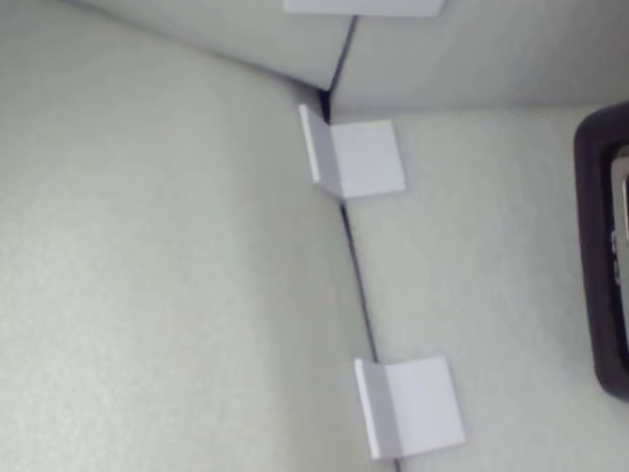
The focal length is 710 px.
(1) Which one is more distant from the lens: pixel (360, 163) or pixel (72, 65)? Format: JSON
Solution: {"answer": "pixel (360, 163)"}
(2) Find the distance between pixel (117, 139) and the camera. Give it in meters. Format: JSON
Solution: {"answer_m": 0.497}
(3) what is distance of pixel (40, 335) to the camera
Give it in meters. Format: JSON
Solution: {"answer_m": 0.401}
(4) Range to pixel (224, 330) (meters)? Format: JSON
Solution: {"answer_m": 0.481}
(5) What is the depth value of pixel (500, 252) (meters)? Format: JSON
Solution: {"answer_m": 0.691}
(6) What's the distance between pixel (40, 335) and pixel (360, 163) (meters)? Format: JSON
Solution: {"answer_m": 0.374}
